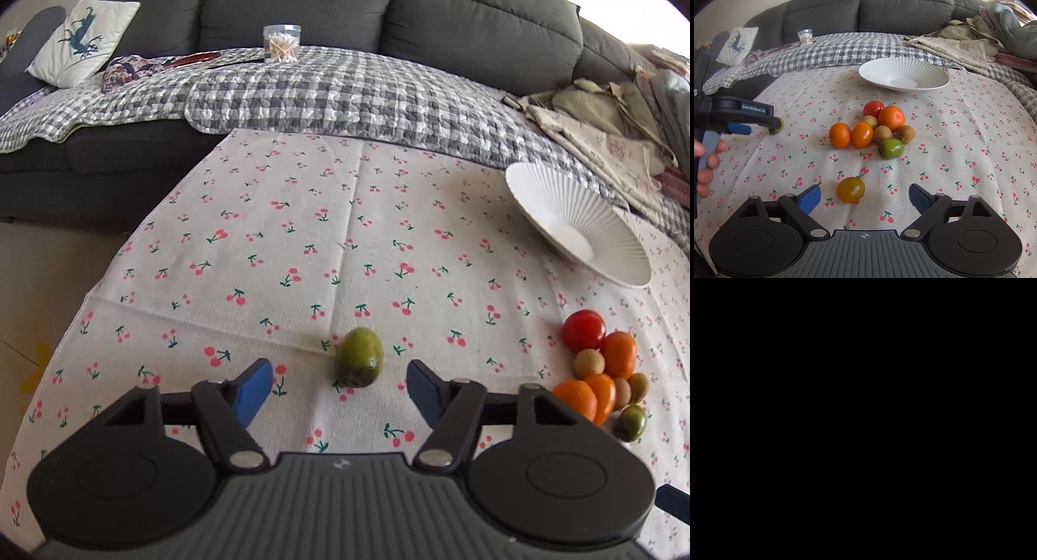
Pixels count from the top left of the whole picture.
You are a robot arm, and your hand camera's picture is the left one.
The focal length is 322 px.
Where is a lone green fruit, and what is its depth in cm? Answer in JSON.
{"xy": [359, 362], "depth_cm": 17.0}
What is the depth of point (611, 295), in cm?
25.8
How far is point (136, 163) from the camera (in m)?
0.452
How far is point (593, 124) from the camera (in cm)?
50.3
